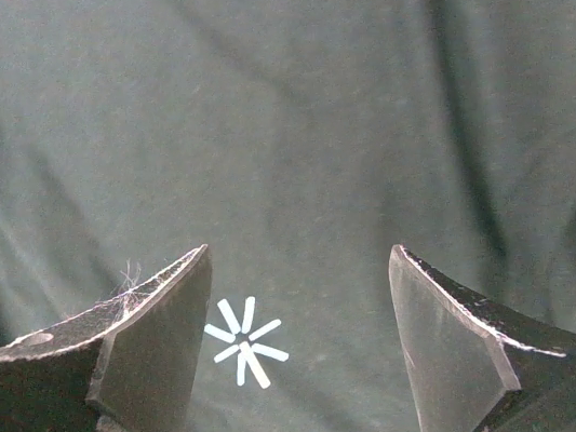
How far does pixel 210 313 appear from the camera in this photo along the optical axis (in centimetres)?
26.2

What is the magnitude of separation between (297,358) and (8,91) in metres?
0.287

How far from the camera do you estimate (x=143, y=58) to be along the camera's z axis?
0.854ft

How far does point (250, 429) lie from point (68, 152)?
220mm

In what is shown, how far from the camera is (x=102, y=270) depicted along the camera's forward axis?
298mm

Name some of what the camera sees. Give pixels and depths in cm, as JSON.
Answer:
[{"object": "starburst", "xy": [244, 342], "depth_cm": 25.4}]

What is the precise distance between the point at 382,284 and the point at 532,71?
0.118 m

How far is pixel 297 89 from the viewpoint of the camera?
21.9 cm

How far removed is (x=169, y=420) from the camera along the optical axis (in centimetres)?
10.6

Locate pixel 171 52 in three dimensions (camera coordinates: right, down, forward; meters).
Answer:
(-0.070, -0.098, 0.251)

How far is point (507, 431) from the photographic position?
0.066m

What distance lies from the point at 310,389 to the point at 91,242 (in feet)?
0.589

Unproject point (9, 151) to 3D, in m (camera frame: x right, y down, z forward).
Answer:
(-0.212, -0.049, 0.326)

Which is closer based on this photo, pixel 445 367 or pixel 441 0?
pixel 445 367

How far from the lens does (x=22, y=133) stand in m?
0.317

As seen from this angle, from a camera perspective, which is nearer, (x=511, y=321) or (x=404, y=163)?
(x=511, y=321)

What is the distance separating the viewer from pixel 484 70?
0.180 meters

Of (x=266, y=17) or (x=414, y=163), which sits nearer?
(x=414, y=163)
